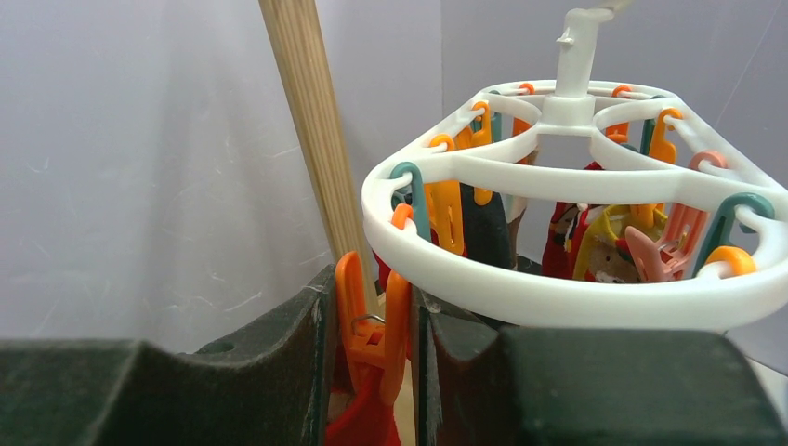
The separation between the fingertips and the white plastic basket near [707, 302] measures 100 mm.
